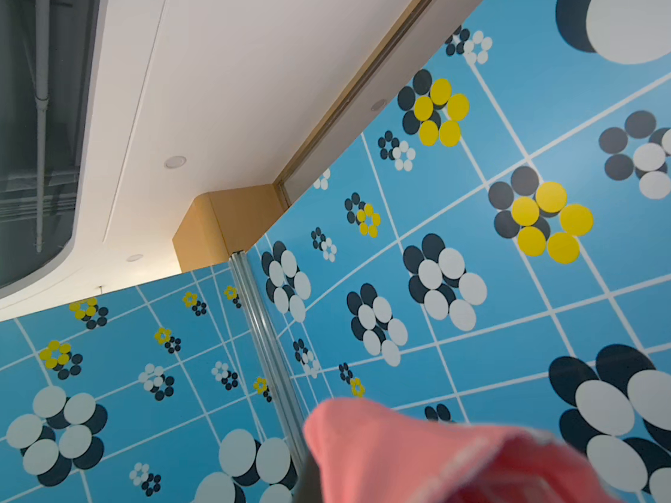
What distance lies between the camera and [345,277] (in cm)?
74.5

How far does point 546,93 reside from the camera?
42.9 centimetres

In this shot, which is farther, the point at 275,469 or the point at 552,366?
the point at 275,469

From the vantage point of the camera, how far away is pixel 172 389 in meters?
0.833

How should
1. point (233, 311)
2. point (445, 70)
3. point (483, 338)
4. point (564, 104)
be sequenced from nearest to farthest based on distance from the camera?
point (564, 104), point (445, 70), point (483, 338), point (233, 311)

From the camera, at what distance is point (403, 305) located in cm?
65.3

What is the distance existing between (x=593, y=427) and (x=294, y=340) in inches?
22.69

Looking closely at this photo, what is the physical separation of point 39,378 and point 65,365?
40mm

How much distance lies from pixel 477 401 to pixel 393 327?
158 mm

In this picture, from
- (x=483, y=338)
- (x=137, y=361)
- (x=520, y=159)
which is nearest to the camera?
(x=520, y=159)

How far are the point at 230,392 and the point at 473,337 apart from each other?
55.2 cm

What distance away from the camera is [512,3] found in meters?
0.432

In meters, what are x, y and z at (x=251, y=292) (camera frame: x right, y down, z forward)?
(-0.197, 0.086, 0.968)

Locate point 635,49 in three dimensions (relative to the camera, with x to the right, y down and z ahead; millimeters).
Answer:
(283, -179, 362)

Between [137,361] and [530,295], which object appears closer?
[530,295]

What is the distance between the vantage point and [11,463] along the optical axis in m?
0.676

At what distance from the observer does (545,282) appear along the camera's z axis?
1.572 ft

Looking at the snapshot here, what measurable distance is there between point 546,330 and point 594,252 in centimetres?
10.8

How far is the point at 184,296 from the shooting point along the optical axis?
2.971 ft

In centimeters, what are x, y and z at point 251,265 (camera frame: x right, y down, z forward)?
(-20.1, 2.7, 98.2)

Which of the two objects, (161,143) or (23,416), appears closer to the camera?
(23,416)

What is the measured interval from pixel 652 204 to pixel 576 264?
9.2 centimetres

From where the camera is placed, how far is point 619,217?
1.335 feet
